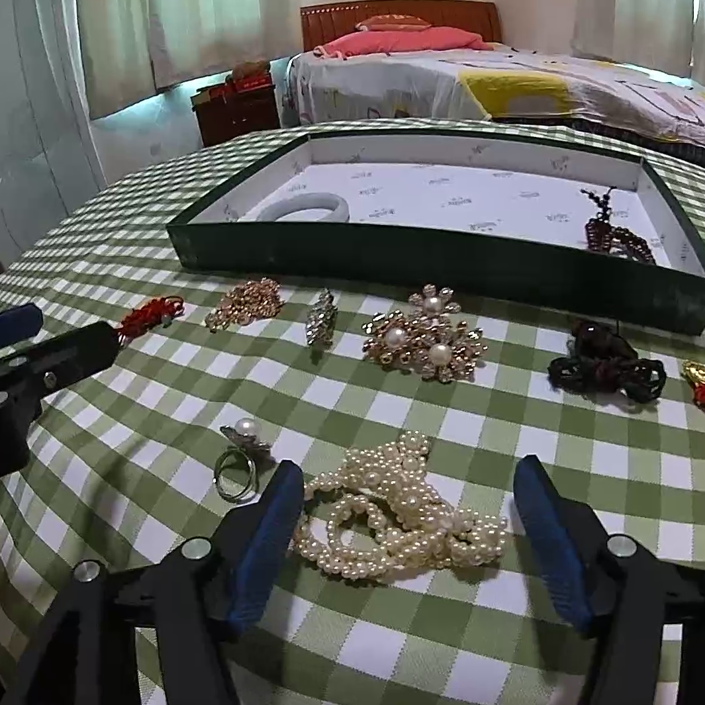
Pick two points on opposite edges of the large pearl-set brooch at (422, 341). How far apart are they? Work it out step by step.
Actual span ≈ 3.5 cm
Opposite edges: (405, 313), (447, 382)
Span in pixels = sqrt((447 - 405)^2 + (382 - 313)^2) = 81 px
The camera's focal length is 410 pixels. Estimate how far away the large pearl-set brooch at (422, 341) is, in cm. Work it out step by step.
Depth = focal length * actual span / span in pixels = 410 * 3.5 / 81 = 17.7 cm
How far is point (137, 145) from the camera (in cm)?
183.6
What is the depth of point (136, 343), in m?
0.198
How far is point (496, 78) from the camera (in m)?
0.535
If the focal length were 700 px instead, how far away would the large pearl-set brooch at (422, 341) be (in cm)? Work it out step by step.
Depth = focal length * actual span / span in pixels = 700 * 3.5 / 81 = 30.2 cm
